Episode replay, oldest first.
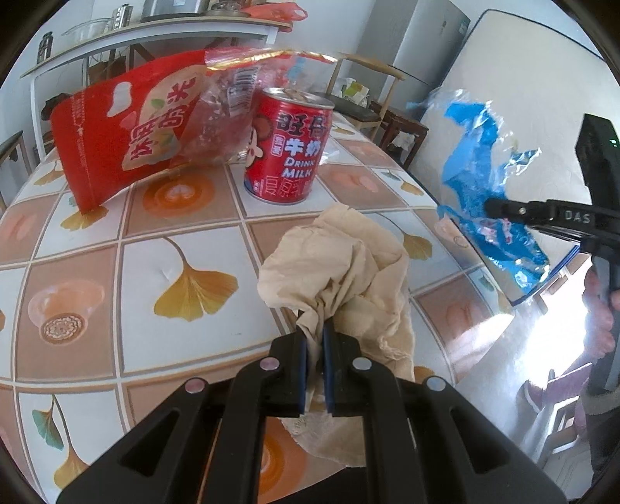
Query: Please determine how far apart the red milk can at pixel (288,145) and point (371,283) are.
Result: 0.113 metres
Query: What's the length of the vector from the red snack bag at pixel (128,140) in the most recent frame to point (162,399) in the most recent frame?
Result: 0.157 metres
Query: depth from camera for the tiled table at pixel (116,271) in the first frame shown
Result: 0.116 metres
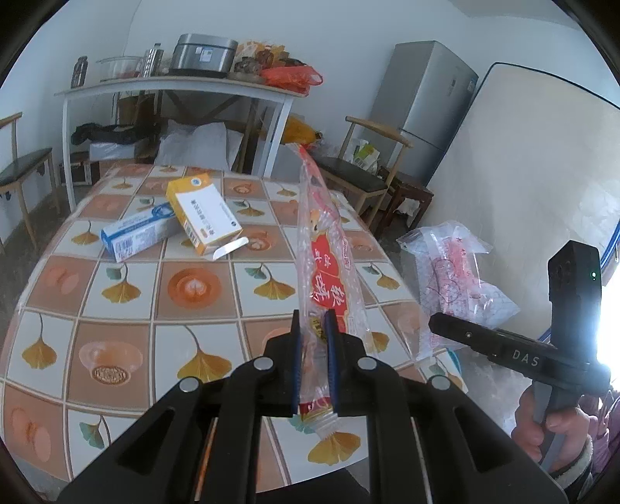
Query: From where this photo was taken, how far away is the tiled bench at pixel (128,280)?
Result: 0.226 metres
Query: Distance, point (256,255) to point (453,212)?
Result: 1.580 metres
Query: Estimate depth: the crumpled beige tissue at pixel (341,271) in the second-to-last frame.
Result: 0.114 metres
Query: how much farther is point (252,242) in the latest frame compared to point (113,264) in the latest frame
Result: 0.127 metres
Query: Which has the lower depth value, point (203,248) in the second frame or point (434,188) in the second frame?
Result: Point (203,248) in the second frame
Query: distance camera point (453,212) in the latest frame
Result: 1.436 metres
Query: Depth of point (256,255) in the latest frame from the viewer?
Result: 0.336 metres
